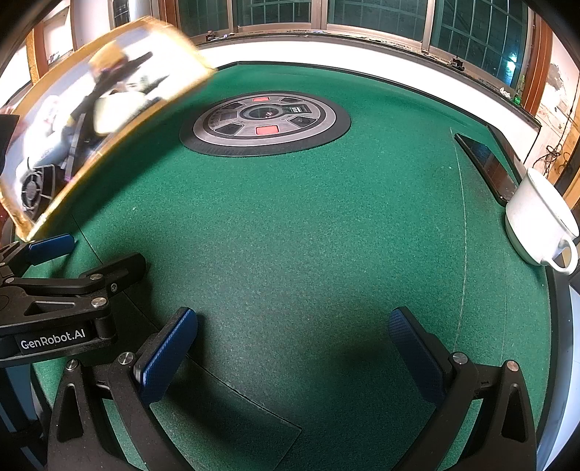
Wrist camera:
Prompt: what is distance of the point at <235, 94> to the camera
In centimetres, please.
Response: 33.1 centimetres or so.

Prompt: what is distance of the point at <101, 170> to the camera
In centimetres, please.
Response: I'd estimate 21.4 centimetres.

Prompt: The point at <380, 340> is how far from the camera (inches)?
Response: Around 4.1 inches.

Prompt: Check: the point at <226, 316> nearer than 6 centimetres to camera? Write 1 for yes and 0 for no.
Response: 0

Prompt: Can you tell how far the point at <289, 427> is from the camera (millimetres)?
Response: Estimated at 76 millimetres.

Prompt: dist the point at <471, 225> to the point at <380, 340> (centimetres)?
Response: About 13.9 centimetres.

